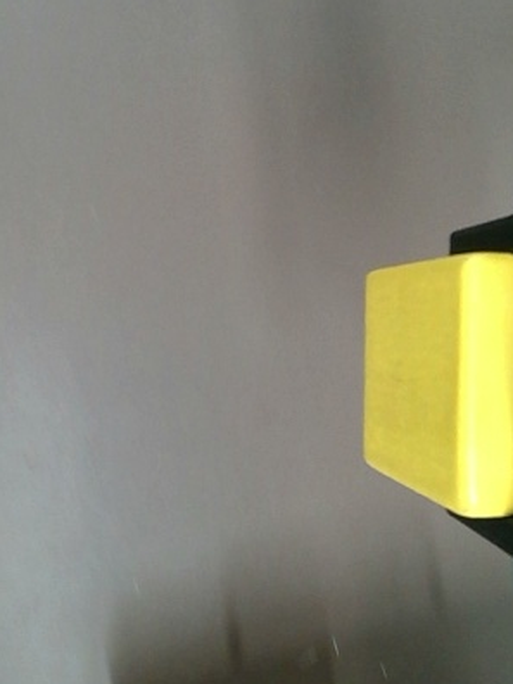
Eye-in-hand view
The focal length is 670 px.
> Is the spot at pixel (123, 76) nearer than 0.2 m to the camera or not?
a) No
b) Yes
a)
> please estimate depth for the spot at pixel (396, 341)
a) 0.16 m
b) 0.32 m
a)
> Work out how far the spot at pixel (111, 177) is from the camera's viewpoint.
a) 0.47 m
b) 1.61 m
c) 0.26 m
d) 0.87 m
a)
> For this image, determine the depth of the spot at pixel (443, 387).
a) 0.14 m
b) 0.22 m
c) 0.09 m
a)
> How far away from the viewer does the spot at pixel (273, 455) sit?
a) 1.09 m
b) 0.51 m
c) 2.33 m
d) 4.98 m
b)
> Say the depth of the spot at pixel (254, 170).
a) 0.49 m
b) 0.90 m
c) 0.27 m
a)
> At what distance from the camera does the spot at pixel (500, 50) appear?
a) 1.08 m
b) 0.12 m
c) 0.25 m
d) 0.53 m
d)
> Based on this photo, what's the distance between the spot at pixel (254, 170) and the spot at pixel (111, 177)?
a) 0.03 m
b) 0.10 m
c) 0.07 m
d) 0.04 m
b)
